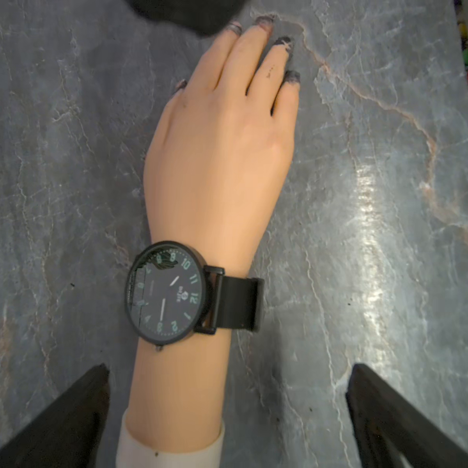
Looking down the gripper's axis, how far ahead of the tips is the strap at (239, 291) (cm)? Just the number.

3.5

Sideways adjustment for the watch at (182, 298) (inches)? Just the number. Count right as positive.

-0.7

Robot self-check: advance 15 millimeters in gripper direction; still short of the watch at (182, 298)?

yes

